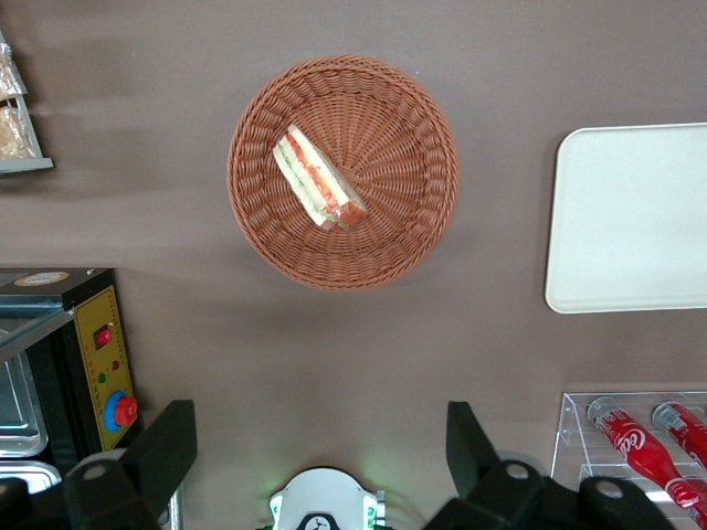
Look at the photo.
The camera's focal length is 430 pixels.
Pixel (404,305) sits 64.9 centimeters from the camera.
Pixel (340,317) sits 65.6 centimeters from the camera.
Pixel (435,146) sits 54.0 centimeters from the camera.
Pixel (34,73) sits 55.7 centimeters from the camera.
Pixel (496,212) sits 60.6 centimeters from the camera.
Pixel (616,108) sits 56.2 centimeters from the camera.
